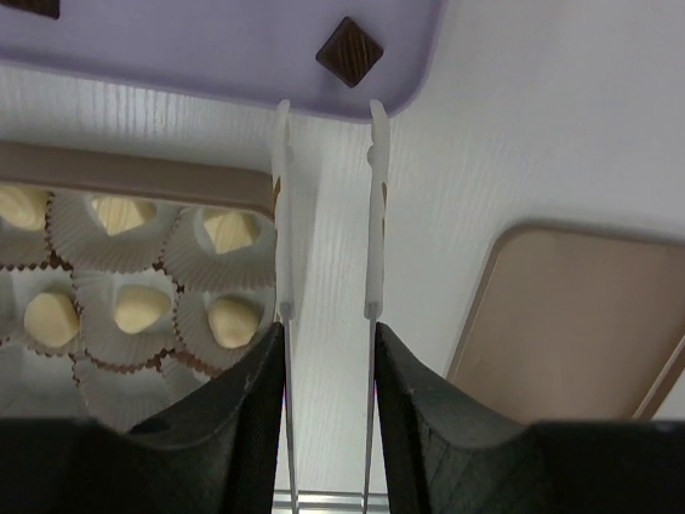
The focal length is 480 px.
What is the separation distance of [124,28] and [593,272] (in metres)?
0.330

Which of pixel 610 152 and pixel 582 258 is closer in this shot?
pixel 610 152

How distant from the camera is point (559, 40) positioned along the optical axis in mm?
263

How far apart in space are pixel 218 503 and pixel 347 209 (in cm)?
24.5

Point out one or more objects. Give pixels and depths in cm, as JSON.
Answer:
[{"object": "dark chocolate", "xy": [349, 52], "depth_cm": 24.2}, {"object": "box", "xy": [106, 164], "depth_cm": 25.0}]

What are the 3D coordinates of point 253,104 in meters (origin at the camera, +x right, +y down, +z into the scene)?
(-0.049, -0.085, 0.261)

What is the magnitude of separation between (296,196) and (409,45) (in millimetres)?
107

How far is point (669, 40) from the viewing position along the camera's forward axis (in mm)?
269

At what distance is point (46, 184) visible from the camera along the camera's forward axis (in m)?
0.217

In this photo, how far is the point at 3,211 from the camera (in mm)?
257

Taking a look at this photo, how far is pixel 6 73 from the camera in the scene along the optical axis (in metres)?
0.242

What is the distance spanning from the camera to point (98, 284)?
0.279 metres

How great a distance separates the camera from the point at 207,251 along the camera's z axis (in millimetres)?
284

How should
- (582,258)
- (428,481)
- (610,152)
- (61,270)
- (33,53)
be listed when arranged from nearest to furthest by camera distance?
(428,481), (33,53), (61,270), (610,152), (582,258)

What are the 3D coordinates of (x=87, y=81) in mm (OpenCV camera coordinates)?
(-136, -94, 248)

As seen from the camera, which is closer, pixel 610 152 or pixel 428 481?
pixel 428 481

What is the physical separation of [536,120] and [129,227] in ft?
0.815

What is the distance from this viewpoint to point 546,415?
1.302 ft
